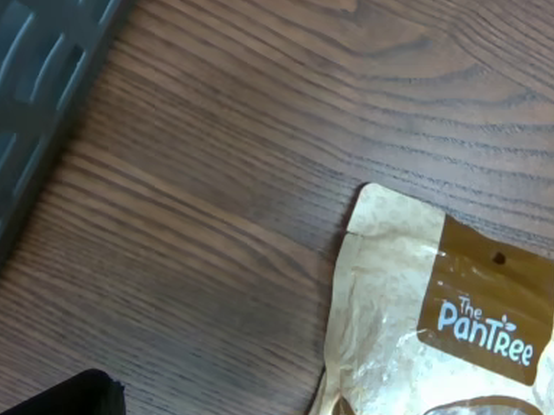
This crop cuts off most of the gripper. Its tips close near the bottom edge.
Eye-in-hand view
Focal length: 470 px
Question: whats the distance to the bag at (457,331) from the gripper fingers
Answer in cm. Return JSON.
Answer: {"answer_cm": 13}

